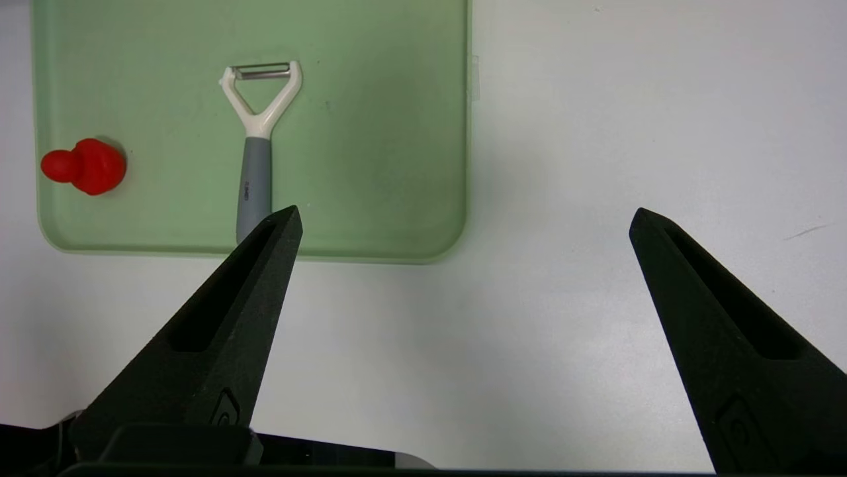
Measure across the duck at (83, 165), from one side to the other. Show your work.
Physical size ≈ 4.2 cm
Edges: (75, 186), (94, 138)
Apparent size = √((94 - 75)² + (186 - 138)²) = 52 px
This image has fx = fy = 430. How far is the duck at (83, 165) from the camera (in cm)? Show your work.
Depth = focal length · physical size / apparent size = 430 · 4.2 / 52 = 34.7 cm
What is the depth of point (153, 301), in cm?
36.2
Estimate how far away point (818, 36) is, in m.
0.245
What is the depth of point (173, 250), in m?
0.354
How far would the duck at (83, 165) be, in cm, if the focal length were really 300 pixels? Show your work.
Depth = focal length · physical size / apparent size = 300 · 4.2 / 52 = 24.2 cm
